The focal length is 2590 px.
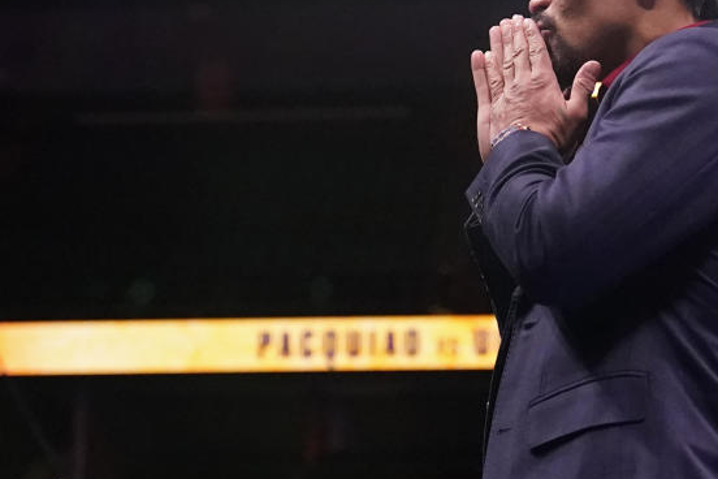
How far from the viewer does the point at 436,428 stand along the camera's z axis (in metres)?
12.3

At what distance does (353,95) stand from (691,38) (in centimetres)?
1017

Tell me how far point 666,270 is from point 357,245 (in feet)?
33.2

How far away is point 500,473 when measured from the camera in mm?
2570

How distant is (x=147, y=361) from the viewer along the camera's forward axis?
470 inches

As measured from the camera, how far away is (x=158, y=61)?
1298 centimetres

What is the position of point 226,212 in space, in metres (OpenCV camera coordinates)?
(-0.66, -0.13, 12.93)

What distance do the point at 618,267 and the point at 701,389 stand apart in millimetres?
142

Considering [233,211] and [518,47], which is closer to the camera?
[518,47]

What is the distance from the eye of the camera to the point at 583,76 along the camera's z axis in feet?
9.58

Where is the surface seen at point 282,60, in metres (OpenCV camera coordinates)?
(-0.38, -0.88, 12.84)

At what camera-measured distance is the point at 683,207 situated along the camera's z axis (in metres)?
2.48

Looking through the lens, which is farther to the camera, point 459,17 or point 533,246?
point 459,17

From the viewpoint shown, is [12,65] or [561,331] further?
[12,65]

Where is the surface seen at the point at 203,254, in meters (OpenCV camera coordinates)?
(-0.75, 0.07, 12.63)

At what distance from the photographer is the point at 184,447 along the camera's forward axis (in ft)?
41.0

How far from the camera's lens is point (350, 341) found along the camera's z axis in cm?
1175

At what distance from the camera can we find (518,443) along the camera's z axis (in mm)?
2550

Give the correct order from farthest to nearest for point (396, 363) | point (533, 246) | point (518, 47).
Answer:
1. point (396, 363)
2. point (518, 47)
3. point (533, 246)

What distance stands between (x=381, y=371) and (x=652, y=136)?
9.19 m

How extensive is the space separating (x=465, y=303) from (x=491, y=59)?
875 cm

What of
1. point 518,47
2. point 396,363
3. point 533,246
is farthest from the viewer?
point 396,363

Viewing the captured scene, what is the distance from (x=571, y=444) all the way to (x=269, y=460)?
31.3 feet
